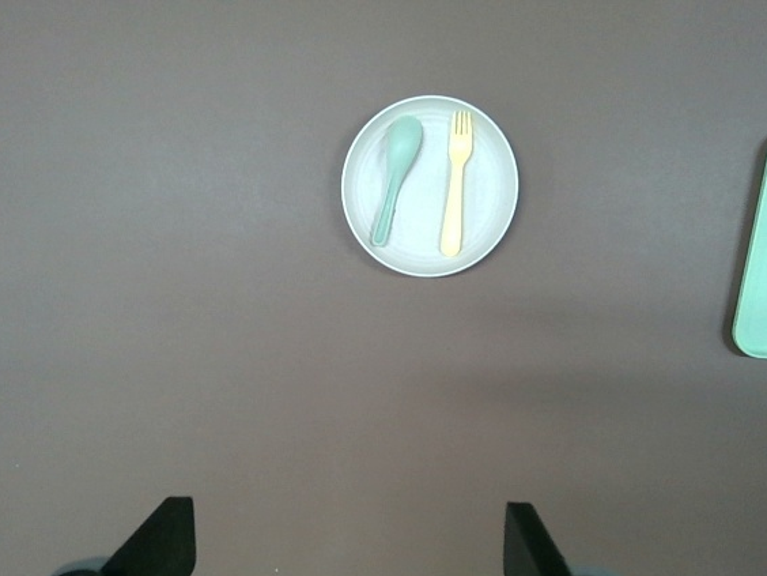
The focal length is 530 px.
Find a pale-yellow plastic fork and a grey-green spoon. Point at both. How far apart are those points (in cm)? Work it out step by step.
Pale-yellow plastic fork: at (463, 121), depth ≈ 59.2 cm
Grey-green spoon: at (404, 132), depth ≈ 58.9 cm
Offset in the image plane ≈ 6.7 cm
Depth offset = 59.2 - 58.9 = 0.3 cm
Straight-line distance = sqrt(offset in the image plane^2 + depth offset^2) = sqrt(6.7^2 + 0.3^2) = 6.7 cm
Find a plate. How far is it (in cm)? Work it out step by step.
Position in the image: (411, 252)
Edges: (429, 96), (429, 277)
Span in pixels = 277 - 96 = 181 px
Real span ≈ 20.3 cm
Distance = focal length * real span / span in pixels = 530 * 20.3 / 181 = 59.4 cm
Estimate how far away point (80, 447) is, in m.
0.681
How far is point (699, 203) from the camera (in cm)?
60.7
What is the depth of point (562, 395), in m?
0.649
